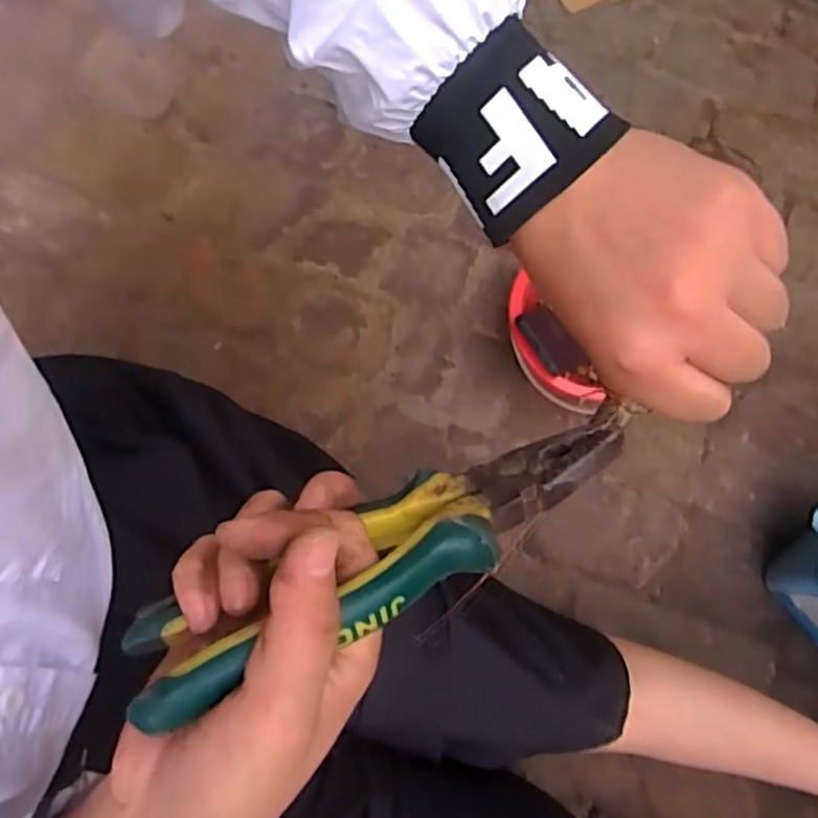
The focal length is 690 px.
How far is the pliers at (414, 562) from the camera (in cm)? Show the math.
Edge pixels: (148, 685), (616, 454)
True span across the view ~ 18.6 cm
Span in pixels = sqrt((616 - 148)**2 + (685 - 454)**2) = 522 px
Depth = focal length * true span / span in pixels = 690 * 18.6 / 522 = 24.6 cm
